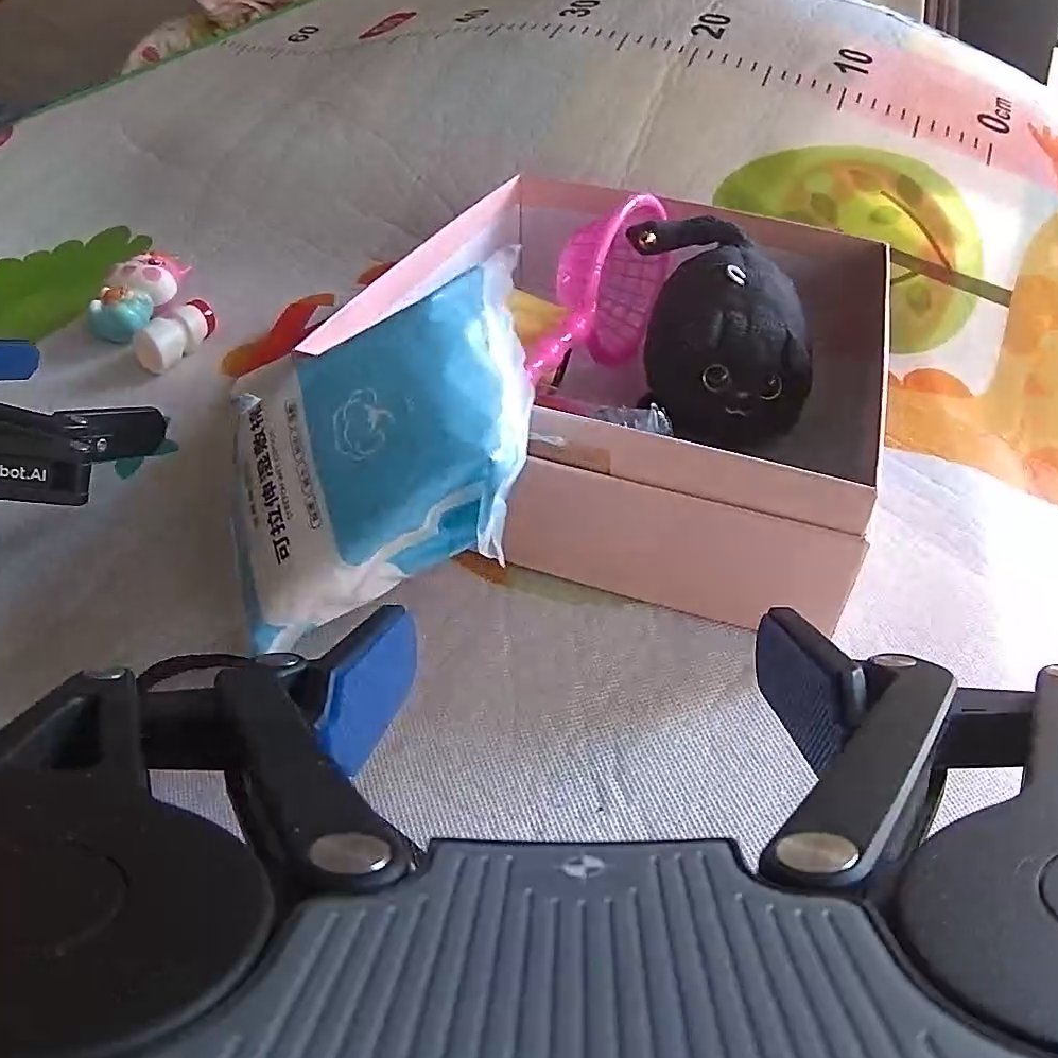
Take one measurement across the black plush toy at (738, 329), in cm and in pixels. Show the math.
True size ~ 6.4 cm
Edges: (645, 342), (805, 320)
Size in the image = sqrt((805 - 645)**2 + (342 - 320)**2) = 162 px
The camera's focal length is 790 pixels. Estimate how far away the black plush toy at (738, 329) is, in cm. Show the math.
Distance from the camera = focal length * true size / size in the image = 790 * 6.4 / 162 = 31.2 cm
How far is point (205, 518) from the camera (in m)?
0.28
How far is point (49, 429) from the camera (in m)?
0.21
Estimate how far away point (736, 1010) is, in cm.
4.0
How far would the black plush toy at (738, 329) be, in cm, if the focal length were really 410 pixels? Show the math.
Distance from the camera = focal length * true size / size in the image = 410 * 6.4 / 162 = 16.2 cm
